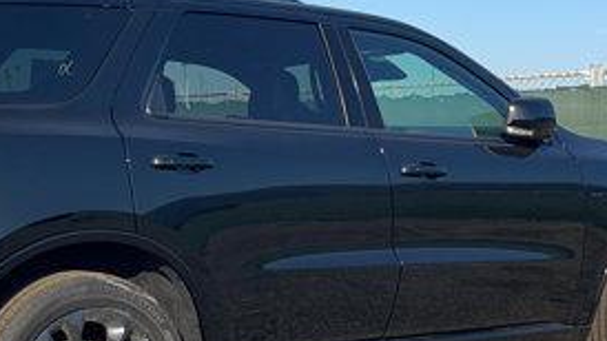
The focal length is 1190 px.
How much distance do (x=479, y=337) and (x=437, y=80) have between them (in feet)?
4.02

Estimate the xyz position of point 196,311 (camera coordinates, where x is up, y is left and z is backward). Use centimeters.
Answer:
(-49, 38, -414)

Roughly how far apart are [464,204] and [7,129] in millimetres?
2050

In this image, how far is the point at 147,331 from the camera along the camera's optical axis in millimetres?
3931

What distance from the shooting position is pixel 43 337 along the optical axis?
12.2 feet

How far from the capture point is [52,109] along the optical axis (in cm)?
387

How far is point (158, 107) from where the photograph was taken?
13.6 ft

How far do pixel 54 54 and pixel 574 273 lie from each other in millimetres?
2627

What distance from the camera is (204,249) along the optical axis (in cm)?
411

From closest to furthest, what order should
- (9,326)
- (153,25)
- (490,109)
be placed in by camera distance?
(9,326), (153,25), (490,109)

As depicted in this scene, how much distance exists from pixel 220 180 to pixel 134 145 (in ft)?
1.16

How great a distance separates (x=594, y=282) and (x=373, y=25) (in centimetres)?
158

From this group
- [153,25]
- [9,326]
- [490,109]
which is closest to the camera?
[9,326]

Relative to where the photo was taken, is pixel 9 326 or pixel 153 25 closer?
pixel 9 326

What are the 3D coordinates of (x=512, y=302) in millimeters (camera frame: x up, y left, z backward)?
(-564, -889, -5165)

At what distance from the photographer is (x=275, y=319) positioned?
4.34 m

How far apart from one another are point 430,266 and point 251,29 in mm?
1189

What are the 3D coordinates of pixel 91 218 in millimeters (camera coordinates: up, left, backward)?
(-154, 686, -3806)

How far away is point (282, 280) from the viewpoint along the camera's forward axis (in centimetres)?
434

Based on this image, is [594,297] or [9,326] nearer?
[9,326]

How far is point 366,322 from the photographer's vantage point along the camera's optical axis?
15.2 ft

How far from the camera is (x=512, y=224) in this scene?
16.9 feet

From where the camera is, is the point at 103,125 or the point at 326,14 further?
the point at 326,14
